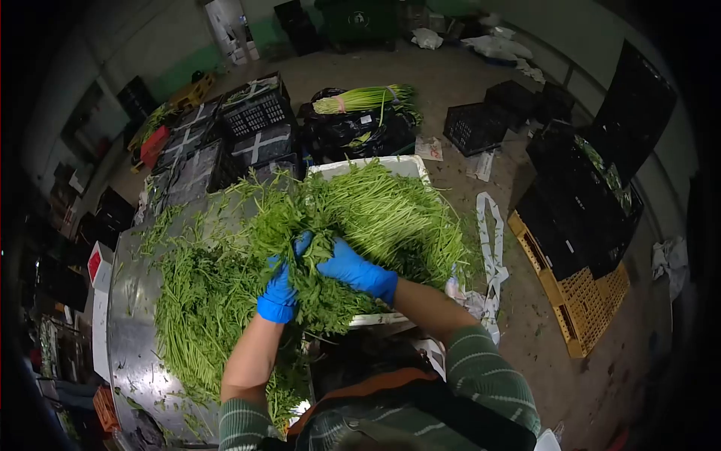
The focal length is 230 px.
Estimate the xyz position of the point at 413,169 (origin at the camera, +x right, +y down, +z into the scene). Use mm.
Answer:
(220, -220, 807)

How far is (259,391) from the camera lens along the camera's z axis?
10.71 inches

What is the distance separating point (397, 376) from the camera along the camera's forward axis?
0.249 m

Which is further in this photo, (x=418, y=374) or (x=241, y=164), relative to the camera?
(x=241, y=164)

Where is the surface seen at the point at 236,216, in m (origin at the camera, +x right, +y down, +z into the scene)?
(-0.384, -0.043, 0.685)

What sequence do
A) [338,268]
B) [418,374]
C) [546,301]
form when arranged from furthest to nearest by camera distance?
[546,301], [338,268], [418,374]

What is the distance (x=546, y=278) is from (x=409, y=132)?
1.343 metres

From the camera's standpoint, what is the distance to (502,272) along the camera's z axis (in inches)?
48.46

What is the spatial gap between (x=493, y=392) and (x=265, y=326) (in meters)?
0.311

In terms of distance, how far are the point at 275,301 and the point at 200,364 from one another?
0.387m

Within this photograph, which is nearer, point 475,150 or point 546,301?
point 546,301

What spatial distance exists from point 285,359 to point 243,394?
0.656 feet

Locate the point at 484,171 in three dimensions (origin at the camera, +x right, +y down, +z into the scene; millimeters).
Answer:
(1056, -464, 1596)

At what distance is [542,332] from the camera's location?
100.9 cm

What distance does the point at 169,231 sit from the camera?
714 millimetres

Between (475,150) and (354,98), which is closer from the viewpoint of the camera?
(354,98)

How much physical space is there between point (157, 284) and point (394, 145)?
4.651 ft

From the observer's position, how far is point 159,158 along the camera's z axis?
1.130 meters

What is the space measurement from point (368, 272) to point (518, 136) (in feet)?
7.929

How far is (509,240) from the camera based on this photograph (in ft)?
4.457

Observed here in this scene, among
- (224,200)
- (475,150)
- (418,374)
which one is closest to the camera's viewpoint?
(418,374)

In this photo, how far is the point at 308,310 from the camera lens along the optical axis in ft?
1.218

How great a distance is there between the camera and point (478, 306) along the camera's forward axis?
115.8 centimetres
